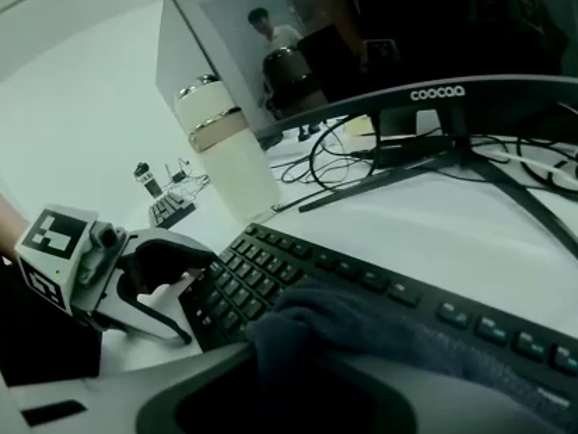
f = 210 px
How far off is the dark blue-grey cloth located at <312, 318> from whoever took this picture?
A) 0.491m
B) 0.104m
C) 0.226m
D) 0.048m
B)
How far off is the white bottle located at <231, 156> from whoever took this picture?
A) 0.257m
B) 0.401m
A)
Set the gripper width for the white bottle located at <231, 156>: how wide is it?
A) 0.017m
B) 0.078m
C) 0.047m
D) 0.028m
B)
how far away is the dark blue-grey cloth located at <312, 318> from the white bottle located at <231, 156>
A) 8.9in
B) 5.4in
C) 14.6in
A)
